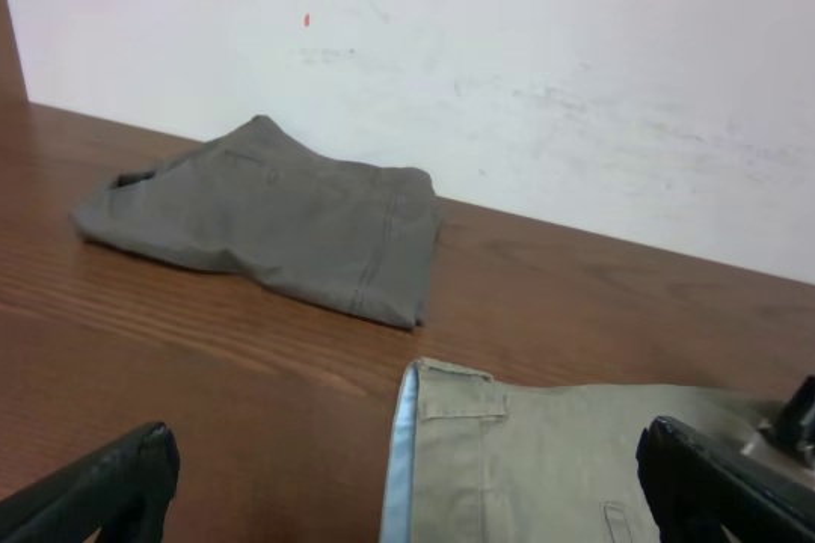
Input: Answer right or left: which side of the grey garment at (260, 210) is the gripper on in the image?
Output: right
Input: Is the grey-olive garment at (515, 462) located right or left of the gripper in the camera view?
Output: right
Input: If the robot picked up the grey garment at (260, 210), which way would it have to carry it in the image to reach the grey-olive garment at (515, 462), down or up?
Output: down
